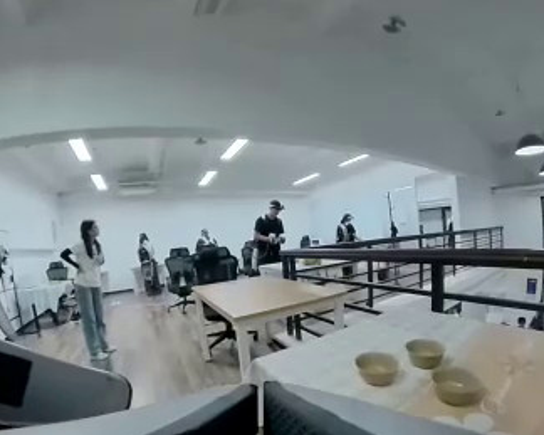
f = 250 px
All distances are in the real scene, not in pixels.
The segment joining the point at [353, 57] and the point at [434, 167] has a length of 2.36m.
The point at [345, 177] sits 6.25m from the camera.
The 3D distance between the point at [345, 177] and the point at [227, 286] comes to 4.93m.
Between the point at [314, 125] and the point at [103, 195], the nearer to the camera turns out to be the point at [314, 125].
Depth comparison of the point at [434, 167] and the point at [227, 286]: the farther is the point at [434, 167].
